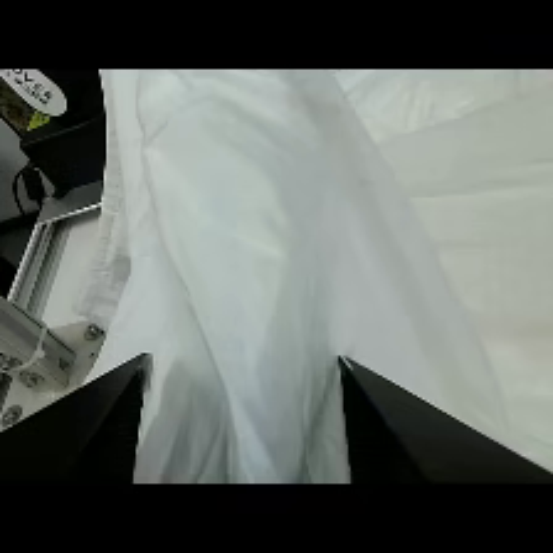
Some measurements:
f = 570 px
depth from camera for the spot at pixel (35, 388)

20.0 inches

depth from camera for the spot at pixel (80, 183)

26.0 inches

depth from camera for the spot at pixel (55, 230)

26.4 inches

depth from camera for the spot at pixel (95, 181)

25.7 inches

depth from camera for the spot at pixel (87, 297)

21.5 inches

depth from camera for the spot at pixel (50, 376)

19.2 inches

